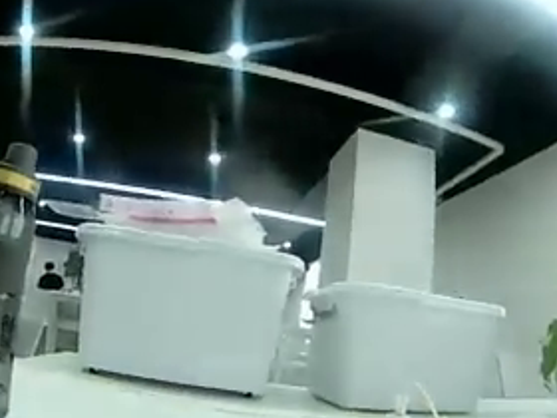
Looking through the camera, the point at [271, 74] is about 3.04 m away.
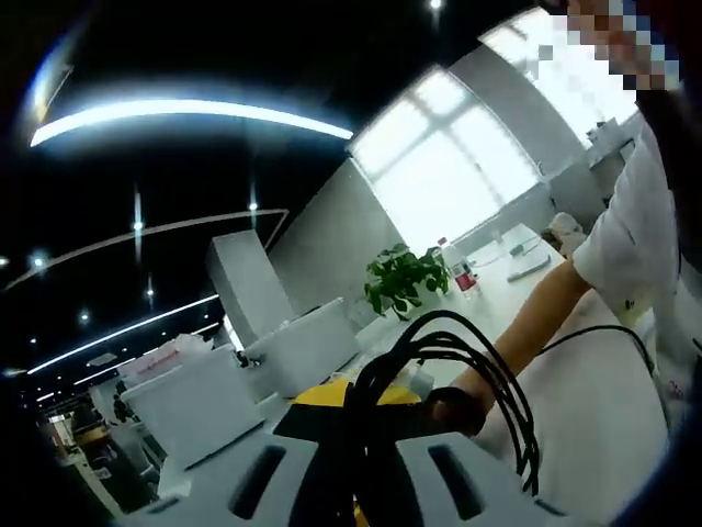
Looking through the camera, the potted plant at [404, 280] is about 0.99 m away.
